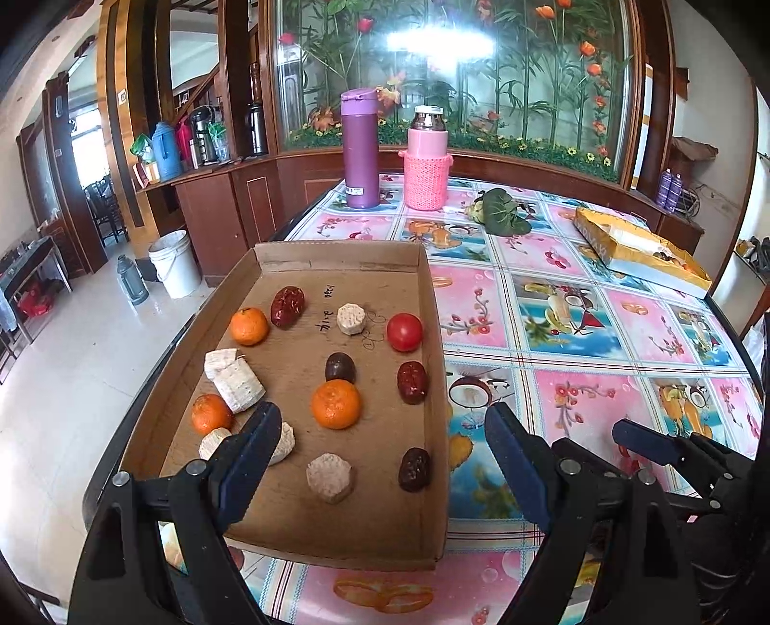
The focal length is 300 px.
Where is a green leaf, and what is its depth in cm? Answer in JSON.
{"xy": [503, 217], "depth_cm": 42.0}
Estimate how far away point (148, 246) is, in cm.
158.3
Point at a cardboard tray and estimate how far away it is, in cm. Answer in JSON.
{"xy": [431, 308], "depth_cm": 24.2}
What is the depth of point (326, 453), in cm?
17.8
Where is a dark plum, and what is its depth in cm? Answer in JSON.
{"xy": [340, 367], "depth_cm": 20.7}
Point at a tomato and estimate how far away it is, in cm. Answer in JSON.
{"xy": [404, 332], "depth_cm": 23.4}
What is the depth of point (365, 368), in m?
0.23
